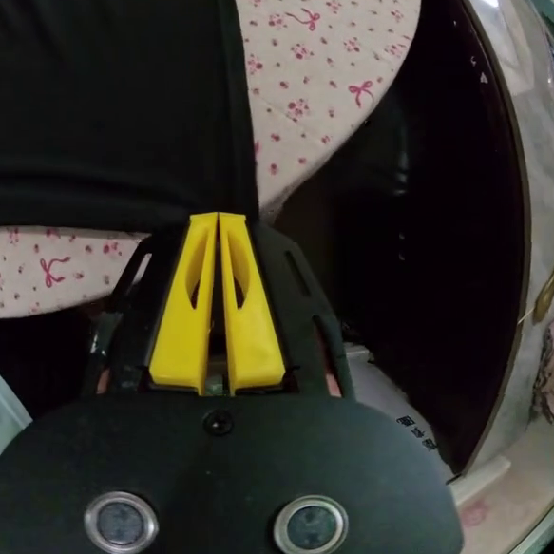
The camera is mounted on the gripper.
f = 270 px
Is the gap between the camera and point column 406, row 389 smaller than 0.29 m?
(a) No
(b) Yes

(a) No

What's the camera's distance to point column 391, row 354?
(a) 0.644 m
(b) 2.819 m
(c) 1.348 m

(a) 0.644 m

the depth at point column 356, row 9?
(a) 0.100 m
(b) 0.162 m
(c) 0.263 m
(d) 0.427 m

(b) 0.162 m

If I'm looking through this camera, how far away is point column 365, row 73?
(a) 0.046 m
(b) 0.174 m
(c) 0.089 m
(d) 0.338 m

(b) 0.174 m

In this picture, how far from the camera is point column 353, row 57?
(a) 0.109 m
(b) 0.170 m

(b) 0.170 m

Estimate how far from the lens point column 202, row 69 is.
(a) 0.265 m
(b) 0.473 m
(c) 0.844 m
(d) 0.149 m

(d) 0.149 m

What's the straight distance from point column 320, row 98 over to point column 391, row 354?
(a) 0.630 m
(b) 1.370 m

(a) 0.630 m

